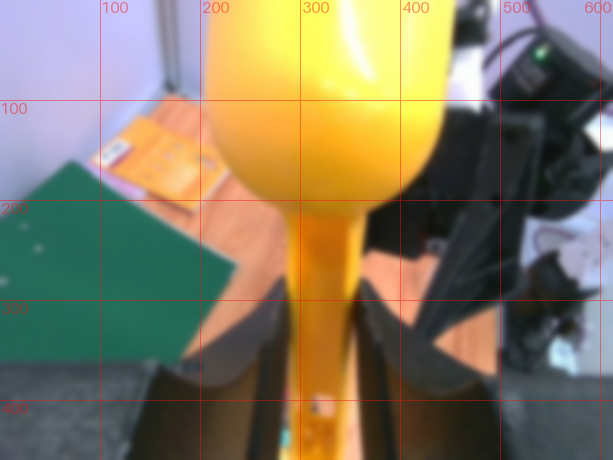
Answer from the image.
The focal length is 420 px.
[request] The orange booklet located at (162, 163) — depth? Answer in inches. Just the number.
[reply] 28.3
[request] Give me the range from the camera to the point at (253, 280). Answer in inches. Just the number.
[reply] 25.0
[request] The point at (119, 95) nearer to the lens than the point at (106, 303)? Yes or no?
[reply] No
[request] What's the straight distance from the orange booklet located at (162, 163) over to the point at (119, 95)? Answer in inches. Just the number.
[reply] 6.1
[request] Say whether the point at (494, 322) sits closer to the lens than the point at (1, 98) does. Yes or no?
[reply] No
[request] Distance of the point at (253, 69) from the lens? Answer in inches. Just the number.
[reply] 3.4
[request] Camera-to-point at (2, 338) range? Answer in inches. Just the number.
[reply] 18.7
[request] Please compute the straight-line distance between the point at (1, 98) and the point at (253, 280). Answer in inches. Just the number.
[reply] 15.4
